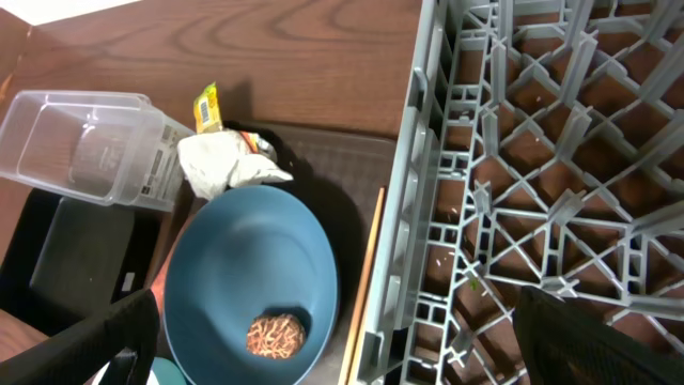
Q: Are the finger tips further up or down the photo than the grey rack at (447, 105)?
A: In the photo, the finger tips appear further down.
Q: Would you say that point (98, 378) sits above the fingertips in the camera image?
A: No.
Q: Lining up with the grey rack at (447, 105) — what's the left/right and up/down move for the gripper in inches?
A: Lining up the fingers on the grey rack means moving them 4.0 inches right and 0.4 inches up.
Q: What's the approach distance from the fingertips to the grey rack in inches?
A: Measured along the approach axis, the fingertips are short of the grey rack by 10.2 inches.
